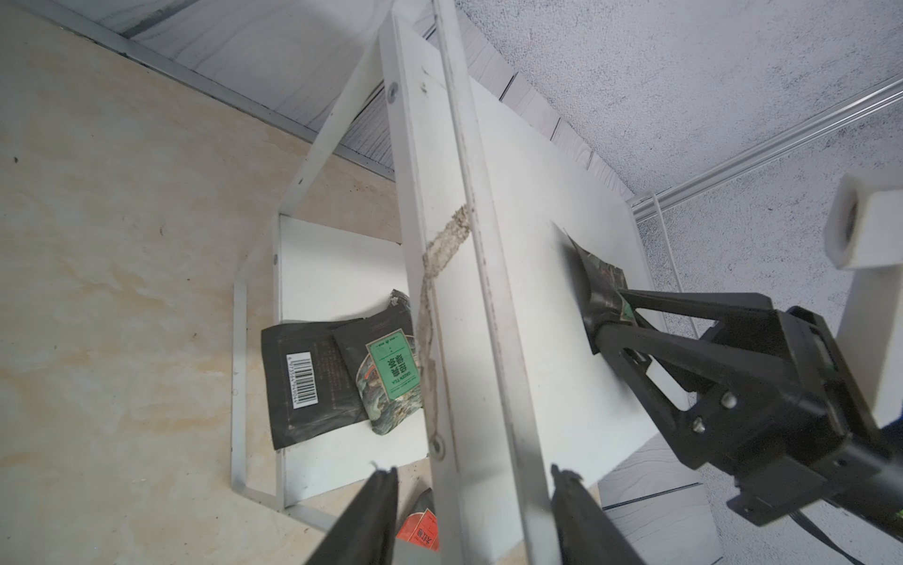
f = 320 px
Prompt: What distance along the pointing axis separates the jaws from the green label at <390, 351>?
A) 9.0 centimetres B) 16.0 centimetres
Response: B) 16.0 centimetres

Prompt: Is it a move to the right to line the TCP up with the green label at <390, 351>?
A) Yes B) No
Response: B) No

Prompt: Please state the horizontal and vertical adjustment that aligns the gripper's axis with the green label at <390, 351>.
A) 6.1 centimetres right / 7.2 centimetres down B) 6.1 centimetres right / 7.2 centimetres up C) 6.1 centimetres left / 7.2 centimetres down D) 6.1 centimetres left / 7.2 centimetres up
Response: C) 6.1 centimetres left / 7.2 centimetres down

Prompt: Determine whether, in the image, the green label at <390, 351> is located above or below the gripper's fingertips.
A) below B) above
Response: B) above

